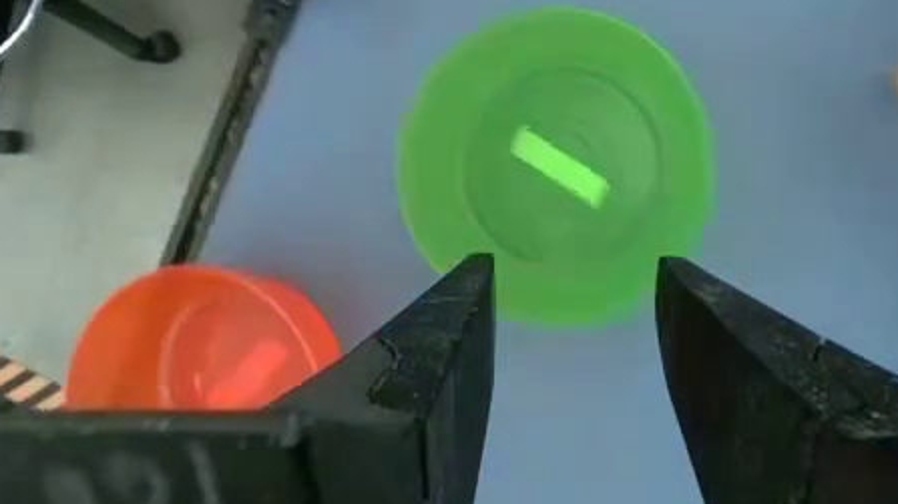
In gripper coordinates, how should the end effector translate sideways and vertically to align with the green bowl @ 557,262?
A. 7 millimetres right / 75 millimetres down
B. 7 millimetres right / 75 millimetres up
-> A
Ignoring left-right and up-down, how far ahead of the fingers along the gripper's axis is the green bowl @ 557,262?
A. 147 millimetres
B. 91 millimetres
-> A
